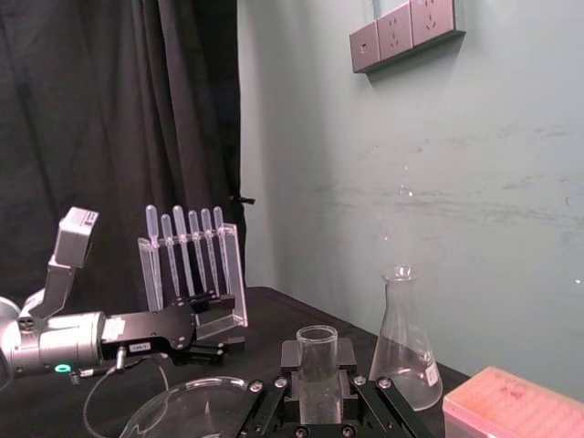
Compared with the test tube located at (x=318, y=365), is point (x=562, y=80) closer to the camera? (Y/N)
N
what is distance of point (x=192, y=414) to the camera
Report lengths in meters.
0.280 meters
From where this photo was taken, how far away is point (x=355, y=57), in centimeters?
82.4 centimeters
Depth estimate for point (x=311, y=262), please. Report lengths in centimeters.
119.5 centimeters
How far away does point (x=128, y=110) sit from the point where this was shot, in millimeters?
1082 millimeters
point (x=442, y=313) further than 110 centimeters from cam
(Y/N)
N
